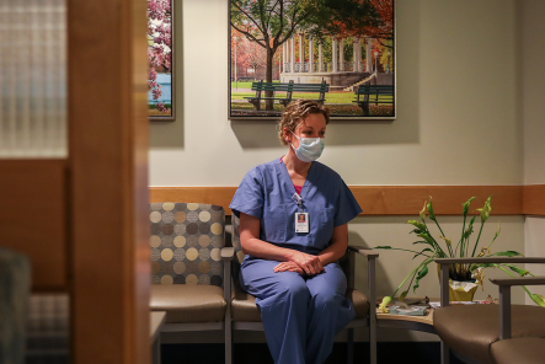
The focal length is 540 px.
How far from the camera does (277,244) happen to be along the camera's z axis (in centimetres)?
261

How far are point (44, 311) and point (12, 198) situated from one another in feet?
0.57

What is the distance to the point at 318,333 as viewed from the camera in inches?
90.8

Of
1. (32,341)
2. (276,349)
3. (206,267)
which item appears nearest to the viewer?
(32,341)

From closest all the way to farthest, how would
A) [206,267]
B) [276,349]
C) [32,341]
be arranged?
[32,341] < [276,349] < [206,267]

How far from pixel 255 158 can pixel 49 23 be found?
2.23m

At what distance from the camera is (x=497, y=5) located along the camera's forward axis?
3071mm

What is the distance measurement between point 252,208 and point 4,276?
194 cm

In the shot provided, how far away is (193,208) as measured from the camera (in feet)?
9.41

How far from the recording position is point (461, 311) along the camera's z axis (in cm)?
209

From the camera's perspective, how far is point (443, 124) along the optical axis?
10.0 ft

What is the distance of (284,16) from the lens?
9.90 ft

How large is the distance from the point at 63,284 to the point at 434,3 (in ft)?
9.23

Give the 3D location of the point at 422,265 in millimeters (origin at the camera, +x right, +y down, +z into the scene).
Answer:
(747, 415, 2709)

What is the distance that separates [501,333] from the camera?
66.4 inches

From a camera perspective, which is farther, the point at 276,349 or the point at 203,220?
the point at 203,220

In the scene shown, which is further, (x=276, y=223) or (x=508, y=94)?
(x=508, y=94)

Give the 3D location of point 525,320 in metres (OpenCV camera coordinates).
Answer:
(0.87, 0.48, 1.87)

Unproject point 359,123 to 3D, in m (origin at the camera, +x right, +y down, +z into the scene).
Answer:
(0.49, -0.32, 3.04)

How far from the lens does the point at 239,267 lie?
283 cm

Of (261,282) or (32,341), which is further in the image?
(261,282)

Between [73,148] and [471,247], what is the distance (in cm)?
268

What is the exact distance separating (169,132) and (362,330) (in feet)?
5.03
